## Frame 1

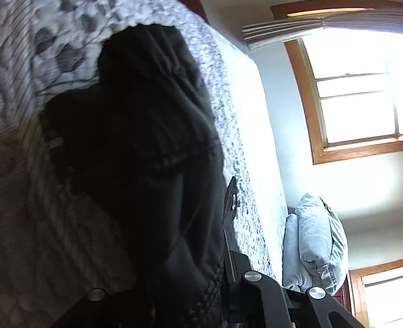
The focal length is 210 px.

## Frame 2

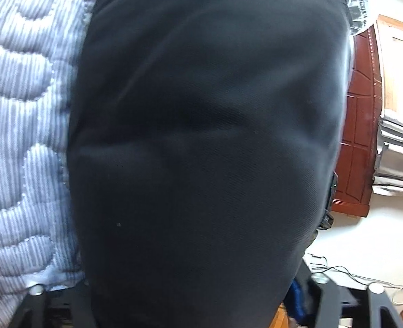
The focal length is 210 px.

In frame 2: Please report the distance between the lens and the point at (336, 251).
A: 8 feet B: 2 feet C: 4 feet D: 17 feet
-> C
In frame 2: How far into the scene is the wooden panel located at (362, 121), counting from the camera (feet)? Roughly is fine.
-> 4 feet
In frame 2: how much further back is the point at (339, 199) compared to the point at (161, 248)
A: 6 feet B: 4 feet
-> B
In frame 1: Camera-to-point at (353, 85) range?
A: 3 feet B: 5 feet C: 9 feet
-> B
